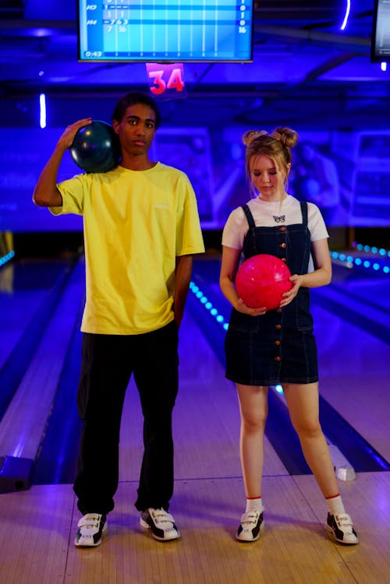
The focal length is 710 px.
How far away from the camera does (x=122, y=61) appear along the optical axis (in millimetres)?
3561

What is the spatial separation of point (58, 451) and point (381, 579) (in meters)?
1.70

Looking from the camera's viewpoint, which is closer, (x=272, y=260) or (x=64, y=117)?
(x=272, y=260)

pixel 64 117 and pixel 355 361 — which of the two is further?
pixel 64 117

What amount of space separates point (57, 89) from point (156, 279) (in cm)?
890

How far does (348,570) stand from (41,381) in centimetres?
269

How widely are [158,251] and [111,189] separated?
0.80ft

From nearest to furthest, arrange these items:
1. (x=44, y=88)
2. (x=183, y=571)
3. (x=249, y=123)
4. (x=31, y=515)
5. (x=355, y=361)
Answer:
1. (x=183, y=571)
2. (x=31, y=515)
3. (x=355, y=361)
4. (x=44, y=88)
5. (x=249, y=123)

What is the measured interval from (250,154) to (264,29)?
3623mm

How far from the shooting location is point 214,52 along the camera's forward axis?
3588 millimetres

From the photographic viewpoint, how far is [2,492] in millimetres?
2631

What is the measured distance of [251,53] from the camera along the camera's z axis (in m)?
3.60

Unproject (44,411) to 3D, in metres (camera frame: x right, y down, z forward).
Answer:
(-0.78, 0.62, 3.67)

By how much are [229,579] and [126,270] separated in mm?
961

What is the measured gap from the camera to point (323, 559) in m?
2.12

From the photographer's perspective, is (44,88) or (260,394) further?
(44,88)

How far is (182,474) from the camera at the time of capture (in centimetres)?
285

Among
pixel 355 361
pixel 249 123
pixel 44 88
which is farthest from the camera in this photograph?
pixel 249 123

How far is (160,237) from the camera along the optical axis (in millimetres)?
2229

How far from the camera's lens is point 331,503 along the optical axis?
7.50ft

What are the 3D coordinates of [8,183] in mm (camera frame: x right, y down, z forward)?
(-3303, -1932, 12523)

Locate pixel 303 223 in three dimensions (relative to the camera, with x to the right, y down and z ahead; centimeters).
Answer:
(34, -22, 223)

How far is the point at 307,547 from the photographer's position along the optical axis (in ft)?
7.24
